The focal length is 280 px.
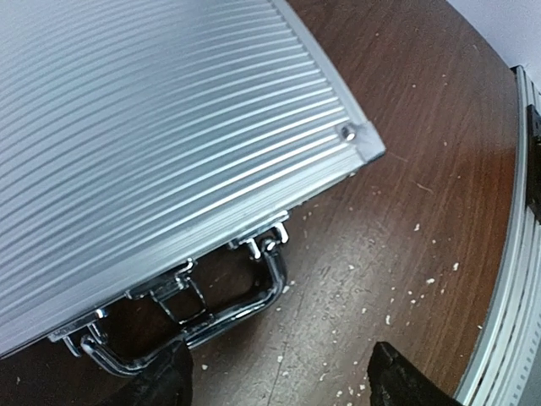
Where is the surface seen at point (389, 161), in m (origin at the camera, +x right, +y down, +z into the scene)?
(0.080, -0.036, 0.191)

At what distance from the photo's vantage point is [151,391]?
0.06 meters

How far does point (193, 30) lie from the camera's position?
9.6cm

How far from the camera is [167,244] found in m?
0.08

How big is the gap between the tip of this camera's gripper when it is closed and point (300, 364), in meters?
0.07

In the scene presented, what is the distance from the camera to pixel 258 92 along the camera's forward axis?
99 mm

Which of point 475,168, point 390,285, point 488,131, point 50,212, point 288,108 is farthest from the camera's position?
point 488,131

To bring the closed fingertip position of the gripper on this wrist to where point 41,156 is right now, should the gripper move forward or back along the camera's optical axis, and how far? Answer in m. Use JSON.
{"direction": "back", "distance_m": 0.021}

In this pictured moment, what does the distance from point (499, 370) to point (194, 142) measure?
32.7 cm

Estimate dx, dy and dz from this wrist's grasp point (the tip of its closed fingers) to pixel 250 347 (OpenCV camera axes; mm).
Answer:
(-16, 20, 48)

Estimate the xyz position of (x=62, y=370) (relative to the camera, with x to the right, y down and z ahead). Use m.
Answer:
(-0.116, 0.086, 0.107)

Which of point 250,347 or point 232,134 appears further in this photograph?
point 250,347

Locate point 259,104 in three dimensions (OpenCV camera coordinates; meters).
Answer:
(-0.007, -0.038, 0.098)

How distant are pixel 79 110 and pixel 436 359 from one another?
26.0 cm

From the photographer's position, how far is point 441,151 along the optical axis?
0.21 meters

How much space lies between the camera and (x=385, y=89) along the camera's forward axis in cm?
20.5

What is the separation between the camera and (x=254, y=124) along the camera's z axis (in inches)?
3.77

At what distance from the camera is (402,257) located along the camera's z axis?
0.589 feet

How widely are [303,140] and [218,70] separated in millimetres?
41

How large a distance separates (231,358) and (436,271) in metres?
0.16

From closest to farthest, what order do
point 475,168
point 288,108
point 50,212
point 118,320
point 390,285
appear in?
point 50,212 → point 288,108 → point 118,320 → point 390,285 → point 475,168

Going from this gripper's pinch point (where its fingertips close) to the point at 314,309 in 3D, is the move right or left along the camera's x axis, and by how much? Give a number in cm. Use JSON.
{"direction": "right", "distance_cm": 2.0}

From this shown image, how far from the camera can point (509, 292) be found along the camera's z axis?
215mm

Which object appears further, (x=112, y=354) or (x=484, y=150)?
(x=484, y=150)

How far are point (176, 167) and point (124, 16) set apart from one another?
0.07m

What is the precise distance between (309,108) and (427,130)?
159 mm

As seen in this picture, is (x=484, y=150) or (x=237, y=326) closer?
(x=237, y=326)
